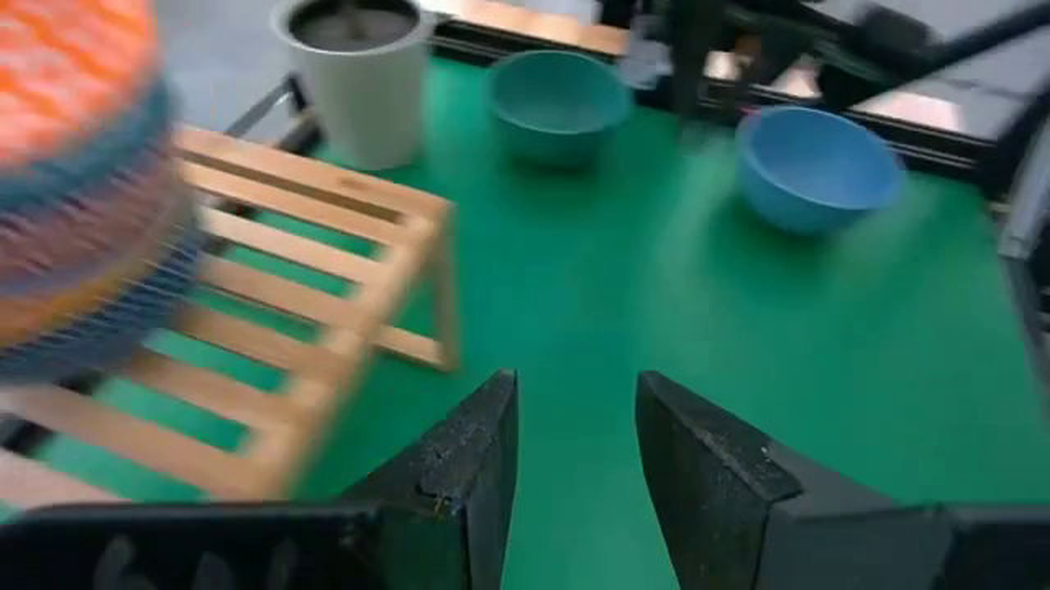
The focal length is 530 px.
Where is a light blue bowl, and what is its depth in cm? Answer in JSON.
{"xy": [822, 172], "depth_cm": 55.4}
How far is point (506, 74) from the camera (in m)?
0.56
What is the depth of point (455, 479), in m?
0.06
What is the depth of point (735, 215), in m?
0.55
